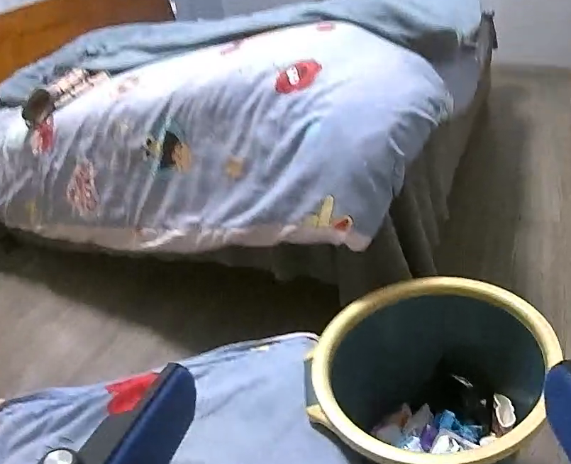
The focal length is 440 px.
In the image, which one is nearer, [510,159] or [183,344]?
[183,344]

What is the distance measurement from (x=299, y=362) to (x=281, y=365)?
0.072 feet

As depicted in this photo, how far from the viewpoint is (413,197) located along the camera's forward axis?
2.091ft

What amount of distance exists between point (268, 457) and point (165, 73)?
809 mm

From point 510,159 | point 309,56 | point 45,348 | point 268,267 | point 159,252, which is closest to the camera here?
point 309,56

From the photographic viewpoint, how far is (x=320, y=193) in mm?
531

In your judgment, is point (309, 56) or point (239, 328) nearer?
point (309, 56)

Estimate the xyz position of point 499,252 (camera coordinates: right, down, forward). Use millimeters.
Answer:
(506, 46, 951)

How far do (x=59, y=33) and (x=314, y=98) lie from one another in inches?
87.52

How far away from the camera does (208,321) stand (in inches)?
38.19

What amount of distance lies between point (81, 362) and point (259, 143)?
2.274 feet

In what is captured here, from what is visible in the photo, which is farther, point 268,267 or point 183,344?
point 183,344

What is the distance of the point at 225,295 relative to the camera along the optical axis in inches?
40.74

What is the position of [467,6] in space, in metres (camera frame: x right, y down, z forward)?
(0.548, -0.737, 1.173)

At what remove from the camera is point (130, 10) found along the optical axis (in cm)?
248.6

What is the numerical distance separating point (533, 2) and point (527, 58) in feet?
1.352

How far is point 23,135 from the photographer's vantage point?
4.042ft

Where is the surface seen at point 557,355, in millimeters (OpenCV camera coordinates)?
(268, 124, 362)

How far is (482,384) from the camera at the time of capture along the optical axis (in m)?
0.511

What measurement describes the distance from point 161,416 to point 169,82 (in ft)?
2.830

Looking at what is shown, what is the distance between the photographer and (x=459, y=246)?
100.3 cm

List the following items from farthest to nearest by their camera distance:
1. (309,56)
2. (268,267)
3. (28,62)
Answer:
(28,62) → (268,267) → (309,56)

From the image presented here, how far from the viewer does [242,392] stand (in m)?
0.462
